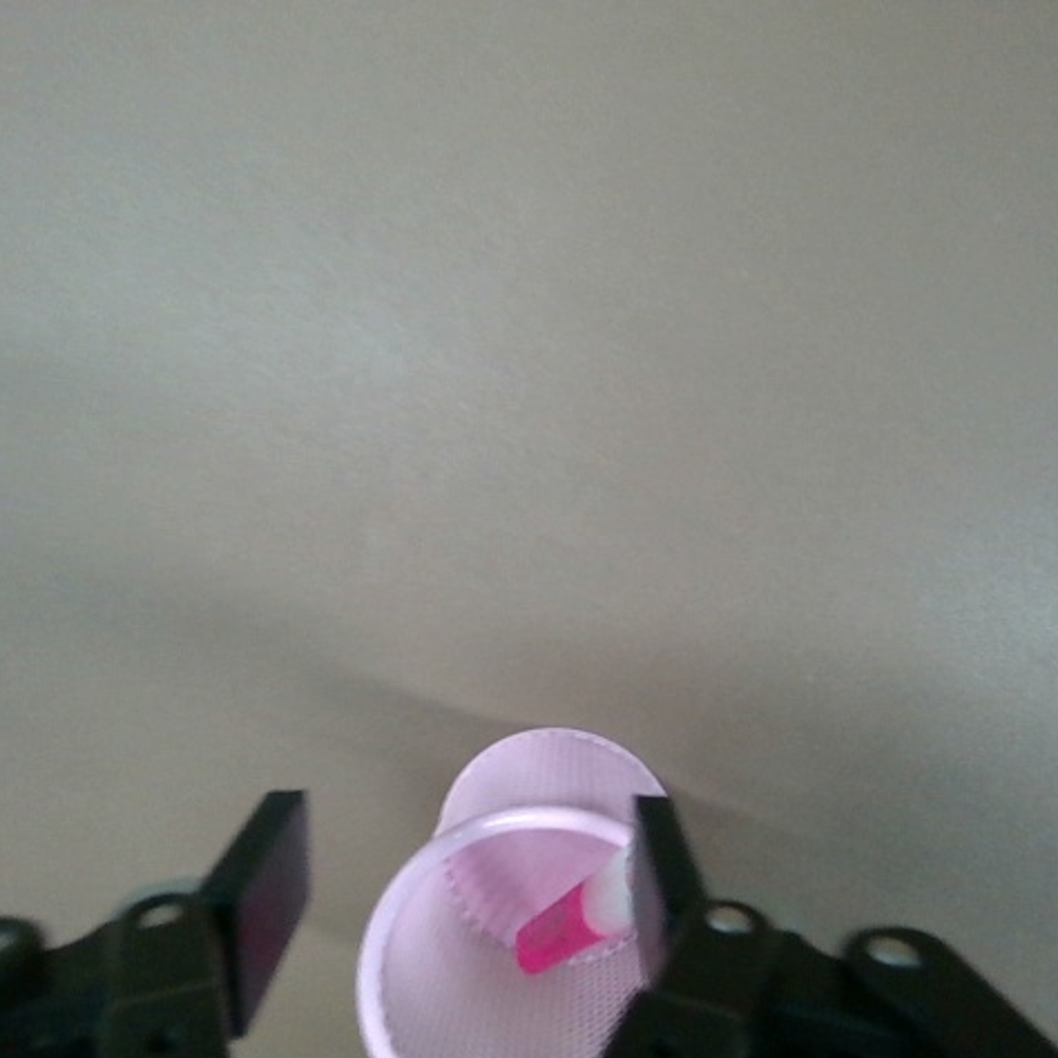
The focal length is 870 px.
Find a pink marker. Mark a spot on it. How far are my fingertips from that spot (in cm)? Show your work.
Where the fingertips would meet: at (468, 872), depth ≈ 16.4 cm
Pink marker: at (592, 914), depth ≈ 21.9 cm
Forward = object depth - fingertip depth = 21.9 - 16.4 = 5.5 cm
Right of the fingertips ≈ 2.8 cm
Down from the fingertips ≈ 3.1 cm
Distance = sqrt(forward^2 + right^2 + down^2) = sqrt(5.5^2 + 2.8^2 + 3.1^2) = 6.9 cm
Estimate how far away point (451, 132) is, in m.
0.29
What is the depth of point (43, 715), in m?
0.31
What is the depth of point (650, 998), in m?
0.09
